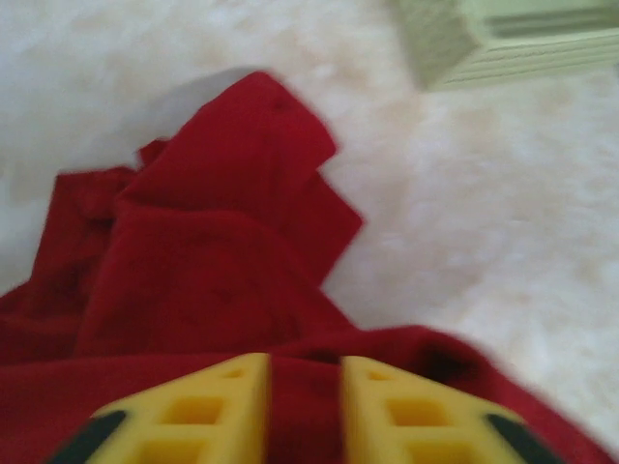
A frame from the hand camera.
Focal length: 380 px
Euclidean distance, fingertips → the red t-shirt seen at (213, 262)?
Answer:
11.7cm.
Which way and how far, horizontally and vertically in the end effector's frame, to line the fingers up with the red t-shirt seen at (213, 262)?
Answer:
4.8cm to the left, then 2.8cm down.
